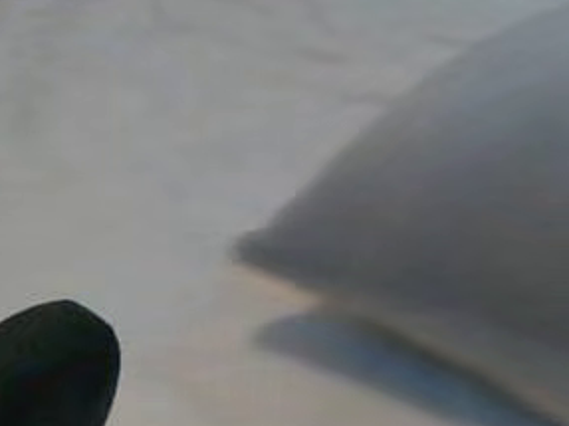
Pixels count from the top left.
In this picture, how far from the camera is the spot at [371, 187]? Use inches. Close to 12.8in.
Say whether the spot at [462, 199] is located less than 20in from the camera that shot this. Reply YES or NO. YES
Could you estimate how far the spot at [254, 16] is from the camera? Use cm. Somewhere near 83.0cm.
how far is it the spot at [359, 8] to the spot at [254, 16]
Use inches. I get 4.1in.
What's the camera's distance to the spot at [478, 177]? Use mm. Roughly 296mm from the viewpoint.
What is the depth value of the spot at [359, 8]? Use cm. That's 80.7cm.
